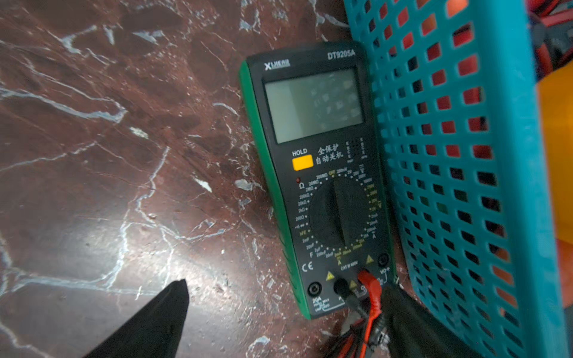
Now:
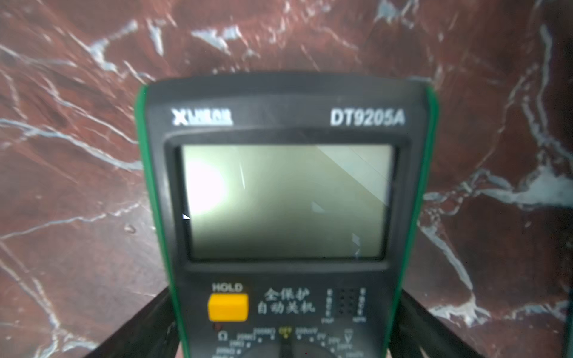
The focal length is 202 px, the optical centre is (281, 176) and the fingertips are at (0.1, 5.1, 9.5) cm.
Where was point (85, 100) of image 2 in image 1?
[55, 72]
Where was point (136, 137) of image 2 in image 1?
[95, 95]
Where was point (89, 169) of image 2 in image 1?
[54, 119]
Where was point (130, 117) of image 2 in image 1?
[90, 82]
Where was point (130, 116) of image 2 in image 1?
[90, 81]
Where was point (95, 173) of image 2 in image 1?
[59, 122]
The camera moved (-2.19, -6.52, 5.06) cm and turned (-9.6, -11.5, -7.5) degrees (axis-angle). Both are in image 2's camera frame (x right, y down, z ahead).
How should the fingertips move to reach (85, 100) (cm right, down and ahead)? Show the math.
In image 1: (55, 72)
Lens distortion: small
With the camera's turn undone = (55, 72) rotated by (9.6, 11.5, 7.5) degrees = (128, 23)
Shift in y = 23 - 100 = -77 px
Pixels from centre = 23 - 176 = -153 px
Depth = (focal length * move down - pixels from centre * move ahead) / shift = (202 * (-6.52) - (-153) * 5.06) / (-77) = (-1317.04 - (-774.18)) / (-77) = -542.86 / (-77) = 7.1 cm
Right of the camera ~ -6.9 cm
Down from the camera ~ -2.5 cm
From the fingertips = (right, down, depth) - fingertips = (-6.9, -2.5, 7.1) - (0.1, 5.1, 9.5) = (-7.0, -7.6, -2.4) cm
If I closed now, would that point be between the fingertips? no
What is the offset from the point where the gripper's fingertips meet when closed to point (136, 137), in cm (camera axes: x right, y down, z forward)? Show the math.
In image 1: (95, 95)
Lens distortion: small
With the camera's turn undone = (95, 95) rotated by (9.6, 11.5, 7.5) degrees = (160, 48)
Shift in y = 48 - 137 = -89 px
Pixels from centre = 48 - 176 = -128 px
Depth = (focal length * move down - pixels from centre * move ahead) / shift = (202 * (-6.52) - (-128) * 5.06) / (-89) = (-1317.04 - (-647.68)) / (-89) = -669.36 / (-89) = 7.5 cm
Right of the camera = (x - centre x) * depth / focal length = (136 - 281) * 7.5 / 202 = -5.4 cm
Down from the camera = (y - centre y) * depth / focal length = (137 - 176) * 7.5 / 202 = -1.4 cm
From the fingertips = (right, down, depth) - fingertips = (-5.4, -1.4, 7.5) - (0.1, 5.1, 9.5) = (-5.5, -6.5, -2.0) cm
If I closed now, would that point be between the fingertips? no
